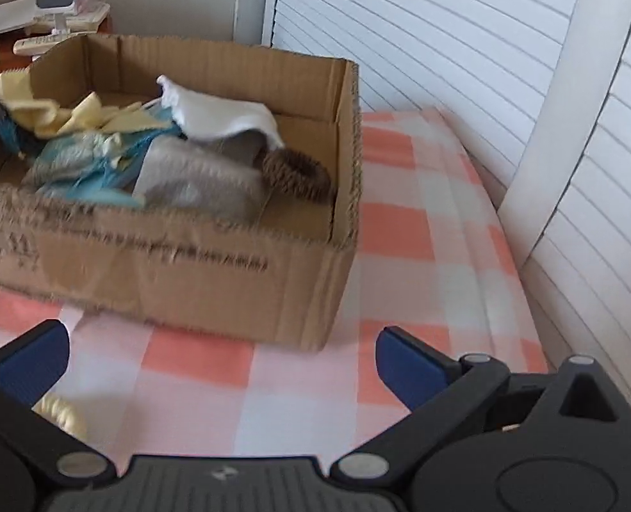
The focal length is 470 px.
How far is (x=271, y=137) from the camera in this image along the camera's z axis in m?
0.313

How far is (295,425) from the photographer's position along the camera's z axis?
0.727ft

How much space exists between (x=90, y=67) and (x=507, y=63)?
0.397 metres

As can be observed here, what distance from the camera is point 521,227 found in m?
0.377

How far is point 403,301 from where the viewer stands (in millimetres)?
292

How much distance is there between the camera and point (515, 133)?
1.359ft

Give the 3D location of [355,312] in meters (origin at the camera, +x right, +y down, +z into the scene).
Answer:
(0.024, 0.033, 0.279)

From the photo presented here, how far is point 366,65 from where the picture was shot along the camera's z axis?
634 millimetres

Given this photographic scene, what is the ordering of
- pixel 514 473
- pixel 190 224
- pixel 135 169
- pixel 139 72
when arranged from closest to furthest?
1. pixel 514 473
2. pixel 190 224
3. pixel 135 169
4. pixel 139 72

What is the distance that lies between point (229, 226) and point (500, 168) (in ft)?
1.109

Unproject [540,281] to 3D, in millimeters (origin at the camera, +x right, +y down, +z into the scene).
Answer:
(190, 24, 369)

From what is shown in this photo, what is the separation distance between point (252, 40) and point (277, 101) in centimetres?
67.1

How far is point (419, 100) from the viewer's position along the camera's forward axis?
54.3cm

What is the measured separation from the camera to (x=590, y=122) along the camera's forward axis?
0.294m

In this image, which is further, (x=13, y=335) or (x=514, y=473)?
(x=13, y=335)

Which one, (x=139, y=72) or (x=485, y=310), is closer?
(x=485, y=310)

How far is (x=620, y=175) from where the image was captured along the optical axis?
0.282 meters

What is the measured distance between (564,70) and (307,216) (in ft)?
0.733

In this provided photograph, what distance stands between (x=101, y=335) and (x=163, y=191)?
3.61 inches

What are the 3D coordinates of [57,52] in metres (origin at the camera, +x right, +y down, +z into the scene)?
(-0.212, -0.172, 0.333)

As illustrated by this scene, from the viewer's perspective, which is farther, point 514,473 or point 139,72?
point 139,72

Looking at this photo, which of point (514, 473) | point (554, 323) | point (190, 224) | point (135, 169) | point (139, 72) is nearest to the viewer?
point (514, 473)

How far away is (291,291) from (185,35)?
914mm
